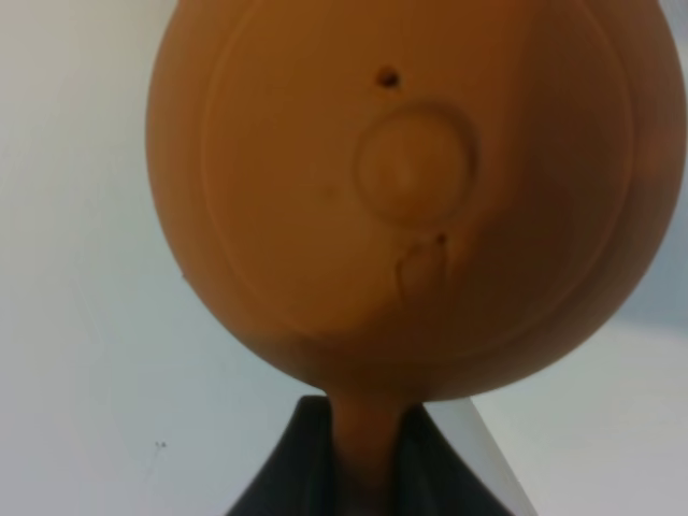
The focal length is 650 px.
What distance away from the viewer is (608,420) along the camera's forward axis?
24.4cm

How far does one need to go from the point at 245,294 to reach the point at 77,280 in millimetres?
232

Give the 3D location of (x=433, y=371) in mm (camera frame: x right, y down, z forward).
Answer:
(13, 17, 99)

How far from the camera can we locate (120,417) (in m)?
0.31

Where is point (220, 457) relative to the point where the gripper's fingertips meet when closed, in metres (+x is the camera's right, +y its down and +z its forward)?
(-0.066, 0.065, 0.194)

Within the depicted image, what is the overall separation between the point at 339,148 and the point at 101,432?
0.27 m

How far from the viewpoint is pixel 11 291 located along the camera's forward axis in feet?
0.99

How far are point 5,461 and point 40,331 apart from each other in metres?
0.07

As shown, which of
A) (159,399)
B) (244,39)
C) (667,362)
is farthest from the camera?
(159,399)

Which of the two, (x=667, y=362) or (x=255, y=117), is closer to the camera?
(x=255, y=117)

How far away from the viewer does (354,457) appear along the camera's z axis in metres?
0.10

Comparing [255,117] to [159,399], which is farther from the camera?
[159,399]

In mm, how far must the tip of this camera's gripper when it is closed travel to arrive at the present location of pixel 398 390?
26

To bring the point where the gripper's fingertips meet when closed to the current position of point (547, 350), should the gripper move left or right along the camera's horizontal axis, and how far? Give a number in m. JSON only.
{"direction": "right", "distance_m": 0.028}

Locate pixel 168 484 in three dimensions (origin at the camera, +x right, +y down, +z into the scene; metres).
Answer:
(-0.087, 0.107, 0.316)

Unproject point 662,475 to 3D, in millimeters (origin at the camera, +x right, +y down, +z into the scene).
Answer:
(112, 76, 235)

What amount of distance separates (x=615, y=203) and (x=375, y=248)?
35mm

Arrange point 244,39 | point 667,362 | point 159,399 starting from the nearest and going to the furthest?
point 244,39, point 667,362, point 159,399

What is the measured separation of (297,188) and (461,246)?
0.079ft

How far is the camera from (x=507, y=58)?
84mm

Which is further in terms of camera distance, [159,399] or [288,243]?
[159,399]

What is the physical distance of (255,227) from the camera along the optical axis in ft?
0.30

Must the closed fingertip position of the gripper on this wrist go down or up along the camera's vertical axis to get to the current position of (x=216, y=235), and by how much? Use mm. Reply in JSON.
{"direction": "up", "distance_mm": 34}

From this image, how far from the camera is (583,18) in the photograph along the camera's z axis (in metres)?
0.09

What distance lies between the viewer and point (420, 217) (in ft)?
0.29

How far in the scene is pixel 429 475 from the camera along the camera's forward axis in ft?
0.30
